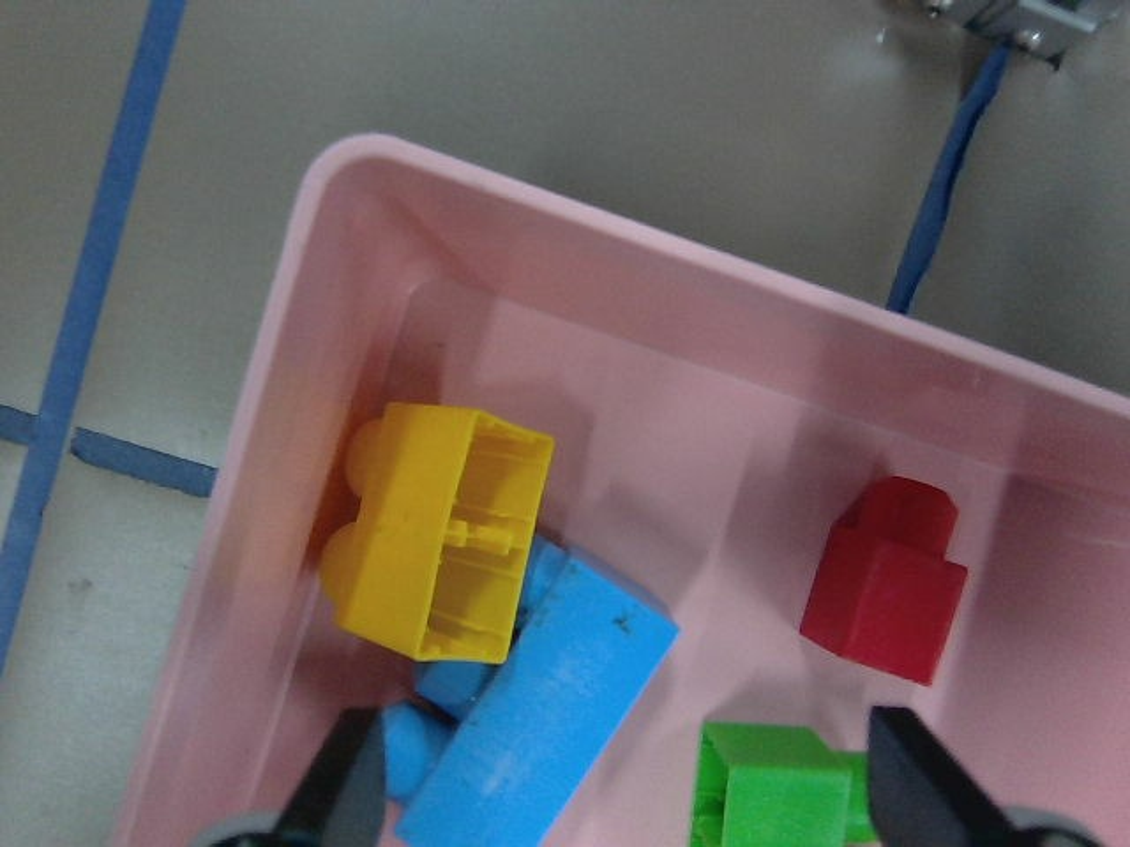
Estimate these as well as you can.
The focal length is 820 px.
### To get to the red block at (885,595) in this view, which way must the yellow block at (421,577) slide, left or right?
right

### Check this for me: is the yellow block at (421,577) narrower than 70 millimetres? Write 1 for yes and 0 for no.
1

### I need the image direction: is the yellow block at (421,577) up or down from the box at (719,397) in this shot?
down

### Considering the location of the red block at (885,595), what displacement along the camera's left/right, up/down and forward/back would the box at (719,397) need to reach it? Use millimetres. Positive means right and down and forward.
[+46, +60, -21]

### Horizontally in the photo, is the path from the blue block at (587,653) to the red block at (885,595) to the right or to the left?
right

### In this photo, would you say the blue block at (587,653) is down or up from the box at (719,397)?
down

